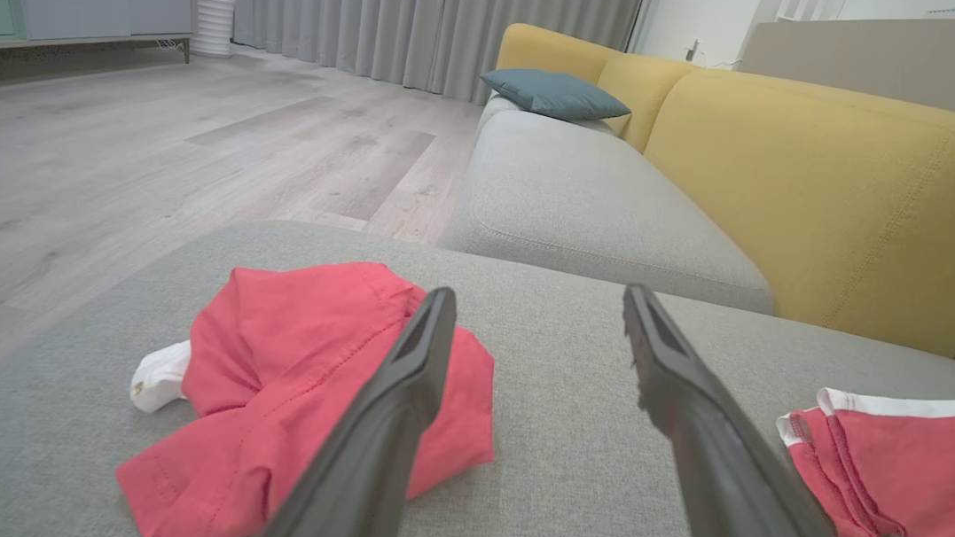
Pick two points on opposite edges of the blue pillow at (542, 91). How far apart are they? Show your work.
Physical size ≈ 64.3 cm
Opposite edges: (481, 76), (629, 113)
Size in pixels = √((629 - 481)² + (113 - 76)²) = 153 px
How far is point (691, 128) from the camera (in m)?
1.303
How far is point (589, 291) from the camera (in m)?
0.468
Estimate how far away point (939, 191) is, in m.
0.589
